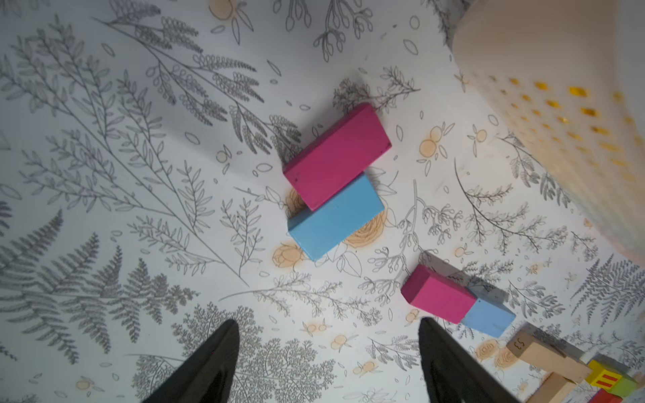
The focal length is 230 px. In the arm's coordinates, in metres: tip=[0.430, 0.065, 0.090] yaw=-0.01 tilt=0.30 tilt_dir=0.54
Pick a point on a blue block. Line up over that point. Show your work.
Blue block: pixel (321, 228)
Spot straight below the gripper: (303, 256)
Offset right in the picture ≈ 0.012 m
Offset up in the picture ≈ 0.017 m
Picture right, in the arm's axes = (cos(yaw), sin(yaw)) = (cos(-0.01), sin(-0.01)) = (1.000, -0.010)
Picture up, in the arm's axes = (-sin(yaw), cos(yaw)) = (0.010, 1.000)
Move = offset right × picture right + offset up × picture up = 0.012 × (1.000, -0.010) + 0.017 × (0.010, 1.000) = (0.012, 0.017) m
New position = tip + move = (0.430, 0.065) + (0.012, 0.017) = (0.442, 0.082) m
Length of the move = √(0.012² + 0.017²) = 0.021 m
Lined up to begin with (within 0.02 m)? 0.021 ≥ 0.02, so no
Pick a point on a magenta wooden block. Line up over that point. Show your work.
Magenta wooden block: pixel (354, 141)
Spot straight below the gripper: (303, 256)
Offset right in the picture ≈ 0.031 m
Offset up in the picture ≈ 0.066 m
Picture right, in the arm's axes = (cos(yaw), sin(yaw)) = (cos(-0.01), sin(-0.01)) = (1.000, -0.010)
Picture up, in the arm's axes = (-sin(yaw), cos(yaw)) = (0.010, 1.000)
Move = offset right × picture right + offset up × picture up = 0.031 × (1.000, -0.010) + 0.066 × (0.010, 1.000) = (0.032, 0.066) m
New position = tip + move = (0.430, 0.065) + (0.032, 0.066) = (0.462, 0.131) m
Length of the move = √(0.032² + 0.066²) = 0.073 m
Lined up to begin with (within 0.02 m)? 0.073 ≥ 0.02, so no
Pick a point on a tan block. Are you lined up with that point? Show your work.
Tan block: pixel (556, 387)
Spot straight below the gripper: (303, 256)
Offset right in the picture ≈ 0.318 m
Offset up in the picture ≈ -0.227 m
Picture right, in the arm's axes = (cos(yaw), sin(yaw)) = (cos(-0.01), sin(-0.01)) = (1.000, -0.010)
Picture up, in the arm's axes = (-sin(yaw), cos(yaw)) = (0.010, 1.000)
Move = offset right × picture right + offset up × picture up = 0.318 × (1.000, -0.010) + (-0.227) × (0.010, 1.000) = (0.316, -0.230) m
New position = tip + move = (0.430, 0.065) + (0.316, -0.230) = (0.746, -0.165) m
Length of the move = √(0.316² + (-0.230)²) = 0.391 m
Lined up (within 0.02 m)? 0.391 ≥ 0.02, so no
